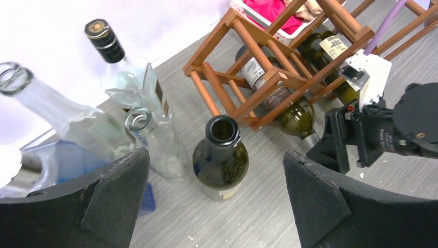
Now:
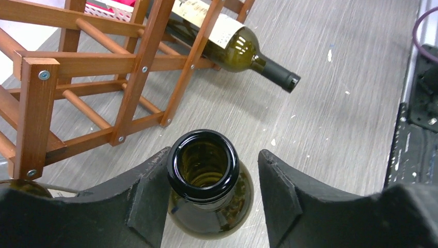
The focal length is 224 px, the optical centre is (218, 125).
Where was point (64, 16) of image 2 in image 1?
[265, 37]
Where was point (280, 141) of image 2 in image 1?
[368, 176]
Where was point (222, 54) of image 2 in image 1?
[352, 93]
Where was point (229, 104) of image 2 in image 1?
hidden
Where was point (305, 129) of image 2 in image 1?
[393, 176]
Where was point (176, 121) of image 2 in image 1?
hidden
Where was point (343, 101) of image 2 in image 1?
[437, 166]
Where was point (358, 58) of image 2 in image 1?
out of view
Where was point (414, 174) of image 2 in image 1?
out of view
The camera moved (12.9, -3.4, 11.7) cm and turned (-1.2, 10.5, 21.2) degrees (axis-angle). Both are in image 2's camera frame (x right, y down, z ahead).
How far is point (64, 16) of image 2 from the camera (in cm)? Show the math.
Match in image 1: (265, 37)
Lens distortion: small
Without the rotation = (265, 37) rotated by (1.2, -10.5, -21.2) degrees = (189, 29)
Parallax in x = 189 - 64 = 125 px
Pixels from centre = 189 - 218 = -29 px
Depth = (focal length * move right - pixels from centre * move ahead) / parallax = (224 * 12.9 - (-29) * 11.7) / 125 = (2889.6 - (-339.3)) / 125 = 3228.9 / 125 = 25.8 cm
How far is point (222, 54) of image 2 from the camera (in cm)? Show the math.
Match in image 1: (352, 93)
Lens distortion: small
Without the rotation = (352, 93) rotated by (1.2, -10.5, -21.2) degrees = (283, 55)
Parallax in x = 283 - 222 = 61 px
Pixels from centre = 283 - 218 = 65 px
Depth = (focal length * move right - pixels from centre * move ahead) / parallax = (224 * 12.9 - 65 * 11.7) / 61 = (2889.6 - 760.5) / 61 = 2129.1 / 61 = 34.9 cm
